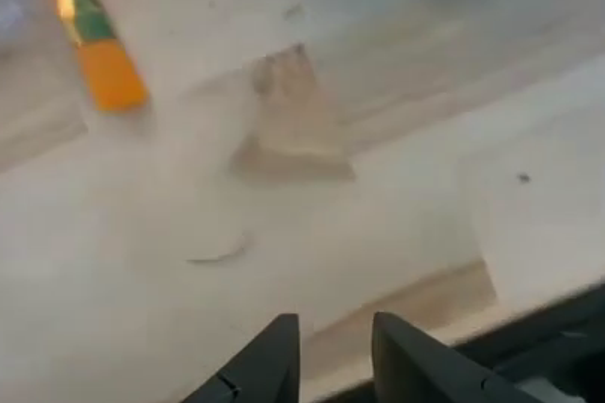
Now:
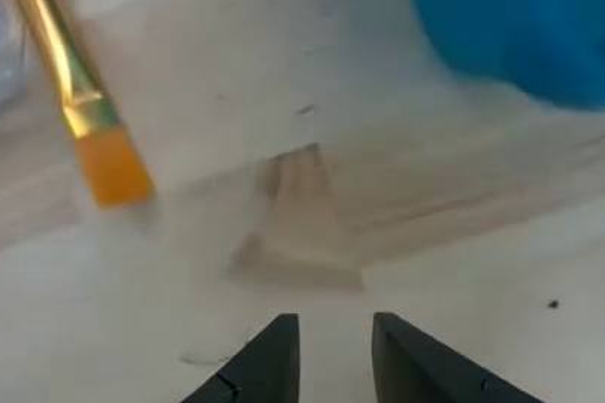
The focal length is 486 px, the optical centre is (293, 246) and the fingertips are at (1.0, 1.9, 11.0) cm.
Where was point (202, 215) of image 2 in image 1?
[197, 119]
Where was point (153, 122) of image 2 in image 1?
[148, 32]
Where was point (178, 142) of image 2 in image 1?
[172, 51]
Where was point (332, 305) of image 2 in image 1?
[324, 196]
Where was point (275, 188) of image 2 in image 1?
[266, 88]
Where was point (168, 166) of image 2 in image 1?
[161, 73]
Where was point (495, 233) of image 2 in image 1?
[468, 115]
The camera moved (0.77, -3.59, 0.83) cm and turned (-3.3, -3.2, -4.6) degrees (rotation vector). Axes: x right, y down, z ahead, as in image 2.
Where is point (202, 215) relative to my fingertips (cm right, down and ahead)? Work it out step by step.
Match in image 1: (197, 119)
Lens distortion: small
Without the rotation = (197, 119) rotated by (3.3, 3.2, 4.6) degrees = (235, 84)
Shift in y = 84 - 215 = -131 px
Pixels from centre = 84 - 246 = -162 px
Depth = (focal length * move down - pixels from centre * move ahead) / shift = (486 * (-3.59) - (-162) * 0.83) / (-131) = (-1744.74 - (-134.46)) / (-131) = -1610.28 / (-131) = 12.3 cm
Right of the camera = (x - centre x) * depth / focal length = (202 - 293) * 12.3 / 486 = -2.3 cm
Down from the camera = (y - centre y) * depth / focal length = (215 - 246) * 12.3 / 486 = -0.8 cm
Offset = (right, down, depth) - fingertips = (-2.3, -0.8, 12.3) - (1.0, 1.9, 11.0) = (-3.3, -2.7, 1.3) cm
Would the fingertips close on that exact spot? no
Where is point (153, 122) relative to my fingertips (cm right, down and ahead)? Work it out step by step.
Match in image 1: (148, 32)
Lens distortion: small
Without the rotation = (148, 32) rotated by (3.3, 3.2, 4.6) degrees = (192, -9)
Shift in y = -9 - 122 = -131 px
Pixels from centre = -9 - 246 = -255 px
Depth = (focal length * move down - pixels from centre * move ahead) / shift = (486 * (-3.59) - (-255) * 0.83) / (-131) = (-1744.74 - (-211.65)) / (-131) = -1533.09 / (-131) = 11.7 cm
Right of the camera = (x - centre x) * depth / focal length = (153 - 293) * 11.7 / 486 = -3.4 cm
Down from the camera = (y - centre y) * depth / focal length = (122 - 246) * 11.7 / 486 = -3.0 cm
Offset = (right, down, depth) - fingertips = (-3.4, -3.0, 11.7) - (1.0, 1.9, 11.0) = (-4.4, -4.9, 0.7) cm
Would the fingertips close on that exact spot? no
